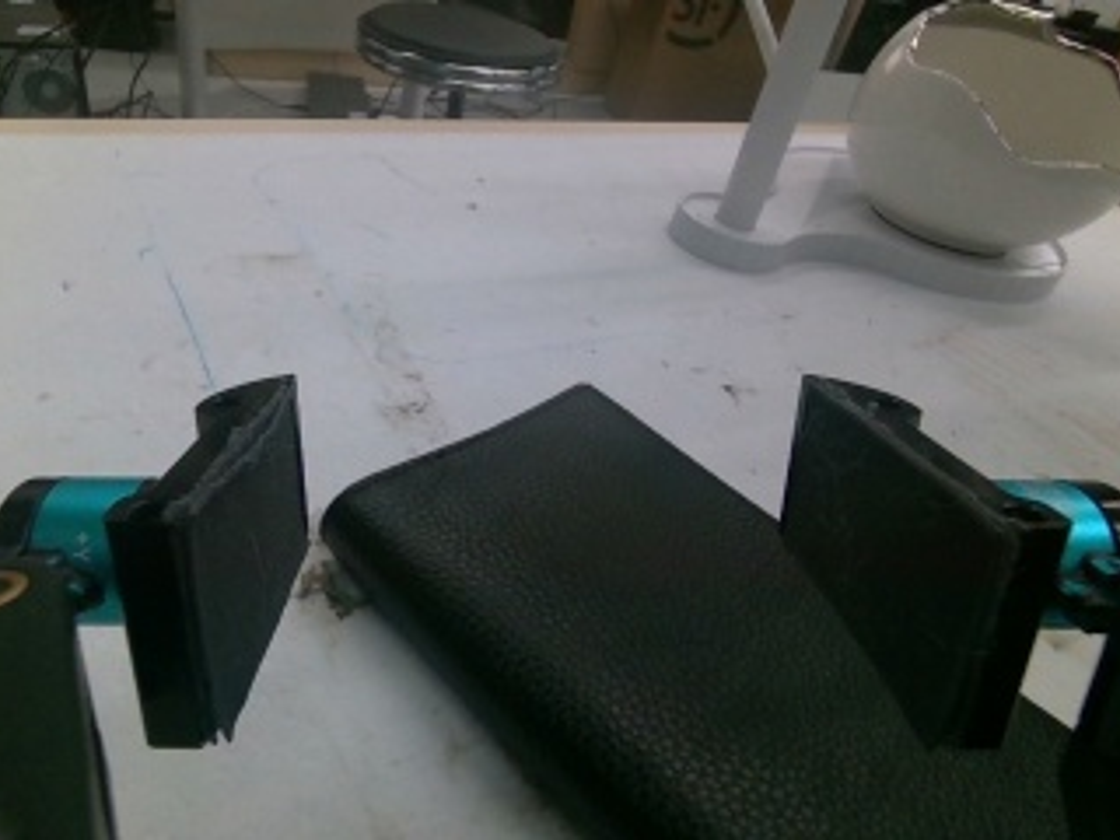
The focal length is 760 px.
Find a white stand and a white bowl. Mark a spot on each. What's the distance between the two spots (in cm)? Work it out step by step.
White stand: pixel (754, 236), depth ≈ 36.1 cm
White bowl: pixel (1027, 176), depth ≈ 34.1 cm
Difference across the image ≈ 11.9 cm
Depth difference = 36.1 - 34.1 = 2.0 cm
Distance = √(difference across the image² + depth difference²) = √(11.9² + 2.0²) = 12.1 cm
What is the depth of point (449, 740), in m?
0.16
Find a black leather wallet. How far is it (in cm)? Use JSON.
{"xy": [596, 586], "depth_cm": 16.8}
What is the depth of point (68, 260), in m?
0.27
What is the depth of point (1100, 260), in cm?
46.7
